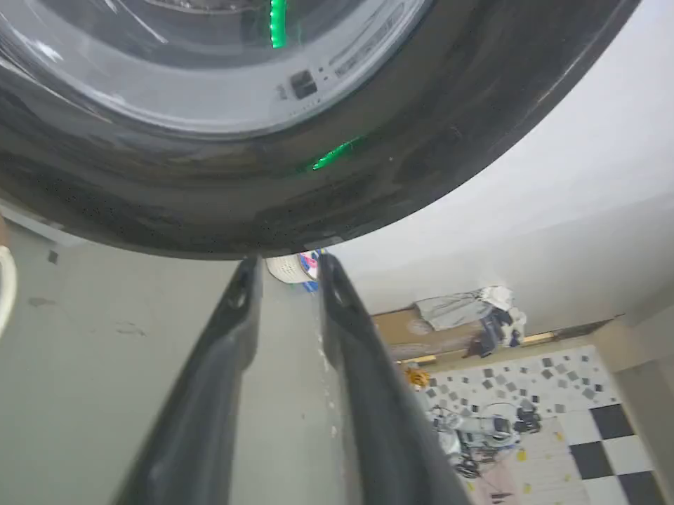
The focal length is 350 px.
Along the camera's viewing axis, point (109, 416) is 540 millimetres out.
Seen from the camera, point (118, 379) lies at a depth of 577 millimetres.
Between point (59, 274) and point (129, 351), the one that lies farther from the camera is point (129, 351).
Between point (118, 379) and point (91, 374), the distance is 57 millimetres.
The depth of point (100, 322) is 567 millimetres.
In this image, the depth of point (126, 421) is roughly 570 millimetres.
